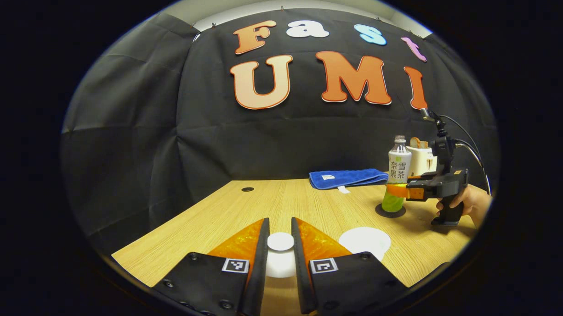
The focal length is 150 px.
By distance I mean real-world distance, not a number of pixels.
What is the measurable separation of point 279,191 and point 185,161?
1.667 feet

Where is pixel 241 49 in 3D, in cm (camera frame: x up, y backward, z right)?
(67.0, -56.4, -21.1)

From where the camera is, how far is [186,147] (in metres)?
0.637

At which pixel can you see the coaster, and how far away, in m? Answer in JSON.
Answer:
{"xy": [390, 211], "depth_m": 0.304}

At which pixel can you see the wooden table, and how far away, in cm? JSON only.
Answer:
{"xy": [306, 206], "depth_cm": 45.3}

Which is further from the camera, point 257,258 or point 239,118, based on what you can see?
point 239,118

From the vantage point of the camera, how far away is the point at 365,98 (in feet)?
1.831

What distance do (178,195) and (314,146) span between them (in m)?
0.725

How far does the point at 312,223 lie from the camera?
13.52 inches

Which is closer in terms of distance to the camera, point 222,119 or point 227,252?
point 227,252

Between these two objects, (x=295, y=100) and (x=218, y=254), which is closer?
(x=218, y=254)

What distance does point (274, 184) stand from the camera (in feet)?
2.248

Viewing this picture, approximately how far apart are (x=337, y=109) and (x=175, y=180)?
86.1cm

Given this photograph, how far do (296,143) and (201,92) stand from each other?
57.9cm

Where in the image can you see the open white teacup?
(365, 241)

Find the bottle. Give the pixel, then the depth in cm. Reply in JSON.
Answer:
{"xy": [396, 178], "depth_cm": 28.4}

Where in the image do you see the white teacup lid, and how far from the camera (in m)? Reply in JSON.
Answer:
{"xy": [280, 241], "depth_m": 0.102}

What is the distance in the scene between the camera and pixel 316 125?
640 mm

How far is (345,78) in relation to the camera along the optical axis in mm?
547

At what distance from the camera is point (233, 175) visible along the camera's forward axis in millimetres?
738

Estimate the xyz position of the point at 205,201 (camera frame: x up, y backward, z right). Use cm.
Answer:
(-19.3, -49.9, -29.8)

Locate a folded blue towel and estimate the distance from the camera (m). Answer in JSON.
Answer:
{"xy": [347, 178], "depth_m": 0.593}

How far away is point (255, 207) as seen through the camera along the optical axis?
0.464 m
